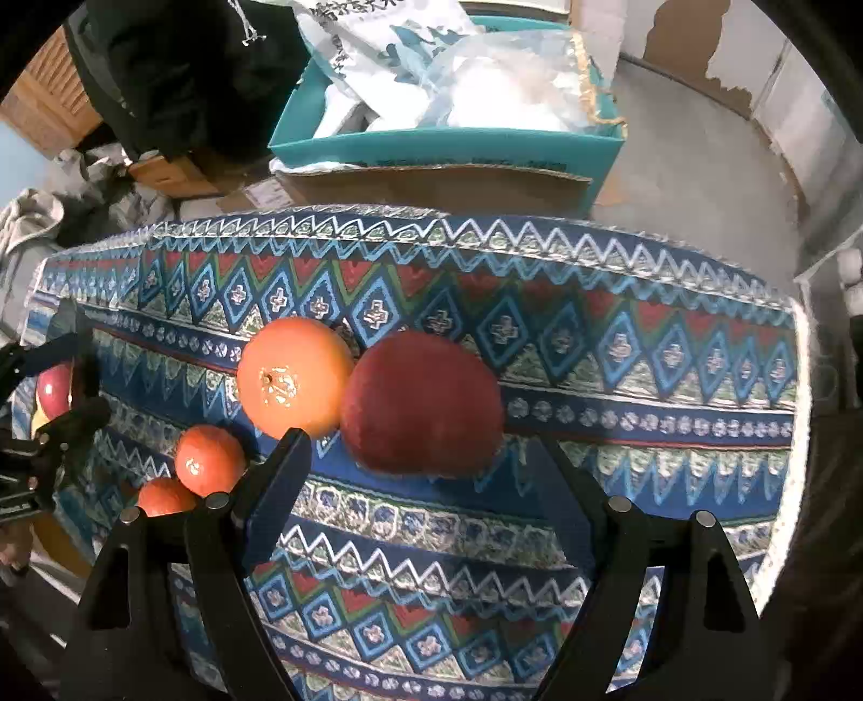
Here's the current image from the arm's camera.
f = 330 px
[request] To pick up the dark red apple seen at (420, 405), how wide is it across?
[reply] 6.5 centimeters
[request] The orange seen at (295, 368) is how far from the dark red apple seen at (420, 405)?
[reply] 6.4 centimeters
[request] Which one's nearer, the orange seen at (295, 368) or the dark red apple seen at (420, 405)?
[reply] The dark red apple
